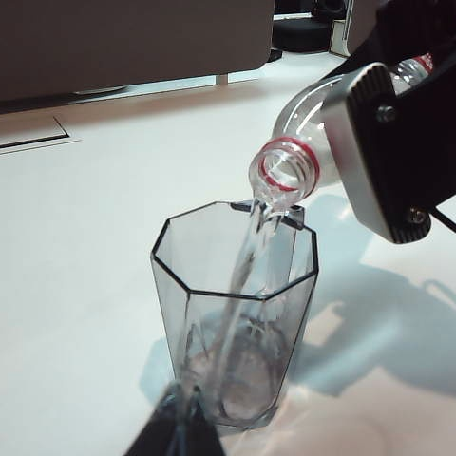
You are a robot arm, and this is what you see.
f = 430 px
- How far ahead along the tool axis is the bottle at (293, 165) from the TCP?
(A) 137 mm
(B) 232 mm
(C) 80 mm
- A
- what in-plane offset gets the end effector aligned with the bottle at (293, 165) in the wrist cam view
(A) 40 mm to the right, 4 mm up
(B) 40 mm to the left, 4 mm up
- A
